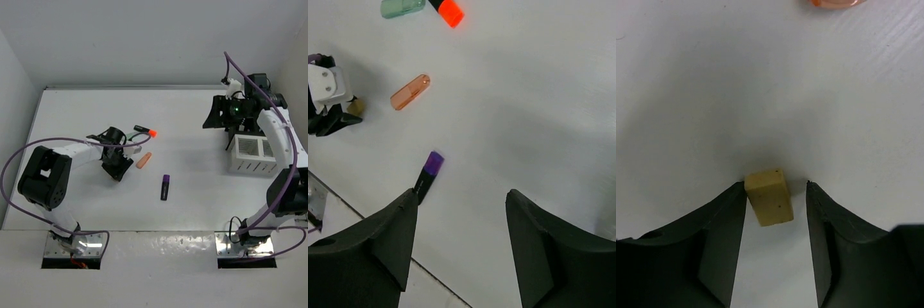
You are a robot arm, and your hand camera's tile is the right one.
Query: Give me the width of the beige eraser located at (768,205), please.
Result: 2.3 cm
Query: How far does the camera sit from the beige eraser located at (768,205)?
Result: 14.3 cm from the camera.
